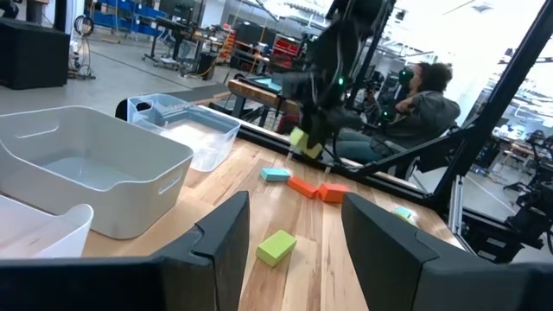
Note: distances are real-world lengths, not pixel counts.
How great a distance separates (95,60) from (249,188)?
5.08 metres

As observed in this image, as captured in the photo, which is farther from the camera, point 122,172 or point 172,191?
point 122,172

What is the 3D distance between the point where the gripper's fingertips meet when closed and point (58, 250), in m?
0.18

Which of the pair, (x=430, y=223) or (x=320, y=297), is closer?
(x=320, y=297)

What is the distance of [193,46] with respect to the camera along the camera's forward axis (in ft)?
14.39

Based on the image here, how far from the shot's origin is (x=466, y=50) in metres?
3.91

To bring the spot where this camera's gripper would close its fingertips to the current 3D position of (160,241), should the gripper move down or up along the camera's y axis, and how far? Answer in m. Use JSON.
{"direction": "down", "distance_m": 0.077}

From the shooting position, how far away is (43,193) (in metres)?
0.29

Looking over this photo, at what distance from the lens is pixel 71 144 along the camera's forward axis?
40.4cm

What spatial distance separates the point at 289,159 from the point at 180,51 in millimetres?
4400

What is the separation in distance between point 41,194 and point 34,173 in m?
0.03

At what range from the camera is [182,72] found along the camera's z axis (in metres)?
4.41

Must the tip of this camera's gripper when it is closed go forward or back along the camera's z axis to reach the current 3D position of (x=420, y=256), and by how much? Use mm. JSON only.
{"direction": "back", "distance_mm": 49}

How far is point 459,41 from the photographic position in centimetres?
392.1

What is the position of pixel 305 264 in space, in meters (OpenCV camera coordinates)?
(0.035, 0.139, 0.365)

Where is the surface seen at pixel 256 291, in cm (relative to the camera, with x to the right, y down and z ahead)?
(-2.4, 14.2, 29.7)

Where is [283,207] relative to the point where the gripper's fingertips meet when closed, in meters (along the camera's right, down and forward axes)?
(-0.001, 0.067, 0.378)

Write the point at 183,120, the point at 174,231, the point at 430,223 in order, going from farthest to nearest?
the point at 183,120
the point at 430,223
the point at 174,231

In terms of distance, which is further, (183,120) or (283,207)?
(183,120)

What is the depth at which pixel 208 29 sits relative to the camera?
4.19 meters

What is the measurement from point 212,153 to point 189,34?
4375 mm

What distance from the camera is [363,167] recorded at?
0.75 metres

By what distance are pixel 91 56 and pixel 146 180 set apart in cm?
512.2

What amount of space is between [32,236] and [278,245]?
9.75 inches

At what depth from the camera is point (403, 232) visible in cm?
7.3

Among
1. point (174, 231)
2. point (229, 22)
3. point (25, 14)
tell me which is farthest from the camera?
point (229, 22)

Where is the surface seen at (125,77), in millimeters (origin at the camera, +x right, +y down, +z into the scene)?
(-2282, -1211, 4154)
